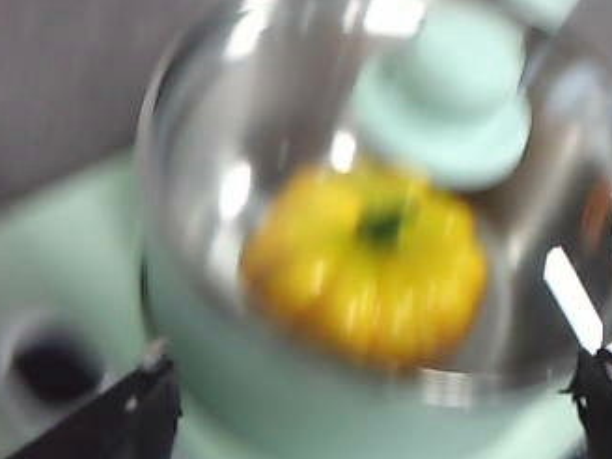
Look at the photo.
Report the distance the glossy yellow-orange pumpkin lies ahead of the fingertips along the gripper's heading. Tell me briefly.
Roughly 11.5 centimetres ahead of the tips.
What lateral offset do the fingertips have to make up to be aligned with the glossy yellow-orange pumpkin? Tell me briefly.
0.6 centimetres left, more or less.
